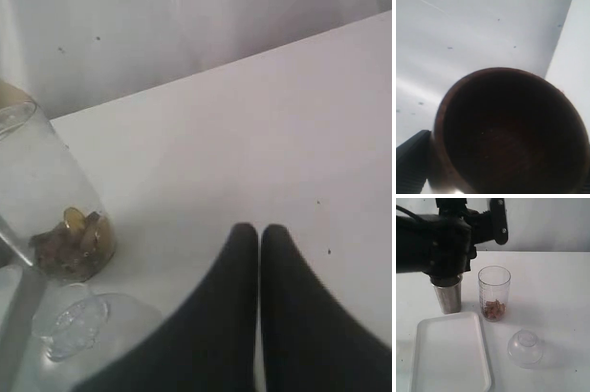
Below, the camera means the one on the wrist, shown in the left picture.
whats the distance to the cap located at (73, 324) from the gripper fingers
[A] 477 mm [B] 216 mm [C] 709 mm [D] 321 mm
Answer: D
